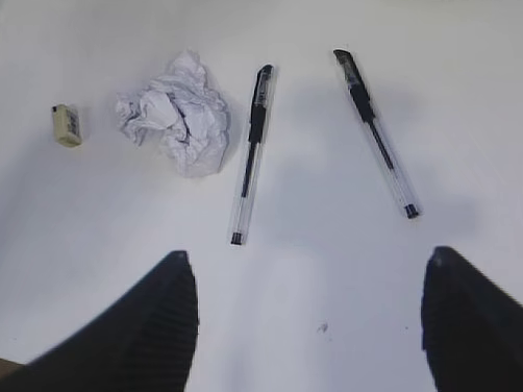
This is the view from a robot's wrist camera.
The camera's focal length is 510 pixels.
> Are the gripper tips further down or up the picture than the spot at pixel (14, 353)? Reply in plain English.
The gripper tips are further up in the picture.
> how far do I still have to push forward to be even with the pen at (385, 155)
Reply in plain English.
The gripper's remaining advance to be level with the pen at (385, 155) is 25.0 centimetres.
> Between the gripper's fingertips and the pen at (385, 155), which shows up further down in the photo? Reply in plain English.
In the photo, the gripper's fingertips appear further down.
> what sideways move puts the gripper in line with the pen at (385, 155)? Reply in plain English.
To line the gripper up with the pen at (385, 155), it needs to move 6.5 centimetres to the right.
